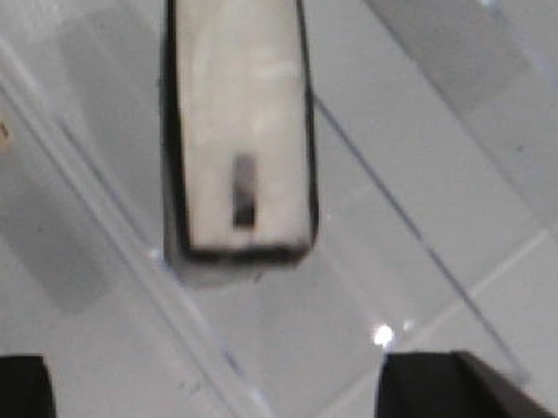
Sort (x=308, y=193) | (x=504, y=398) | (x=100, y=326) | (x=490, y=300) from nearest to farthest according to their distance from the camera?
(x=504, y=398) → (x=308, y=193) → (x=100, y=326) → (x=490, y=300)

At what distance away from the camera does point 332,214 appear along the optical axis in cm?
29.0

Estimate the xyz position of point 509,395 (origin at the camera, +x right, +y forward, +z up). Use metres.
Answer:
(0.028, 0.100, -0.023)

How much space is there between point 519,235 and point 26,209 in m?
0.181

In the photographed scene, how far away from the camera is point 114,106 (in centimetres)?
28.2

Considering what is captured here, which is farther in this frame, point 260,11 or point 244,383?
point 244,383

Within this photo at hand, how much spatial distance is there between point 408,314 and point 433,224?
0.035 meters

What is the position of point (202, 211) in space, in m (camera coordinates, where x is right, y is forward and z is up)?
(-0.013, 0.129, 0.000)

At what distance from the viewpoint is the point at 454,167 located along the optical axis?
0.992 ft

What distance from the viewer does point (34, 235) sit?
26.9 centimetres

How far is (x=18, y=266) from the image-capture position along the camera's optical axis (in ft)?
0.872

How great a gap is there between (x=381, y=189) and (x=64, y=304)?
123 mm

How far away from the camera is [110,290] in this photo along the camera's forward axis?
0.271 meters

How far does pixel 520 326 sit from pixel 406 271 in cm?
4.5

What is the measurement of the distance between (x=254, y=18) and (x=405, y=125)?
17.5 cm

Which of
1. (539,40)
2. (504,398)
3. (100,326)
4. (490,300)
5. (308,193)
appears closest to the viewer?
(504,398)

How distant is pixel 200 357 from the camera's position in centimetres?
27.2

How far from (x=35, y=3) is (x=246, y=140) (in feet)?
0.604

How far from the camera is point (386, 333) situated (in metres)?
0.286

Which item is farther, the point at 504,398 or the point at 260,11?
the point at 260,11

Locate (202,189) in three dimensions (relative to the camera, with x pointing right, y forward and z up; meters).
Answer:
(-0.013, 0.129, 0.003)

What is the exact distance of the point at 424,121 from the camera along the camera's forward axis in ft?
0.997
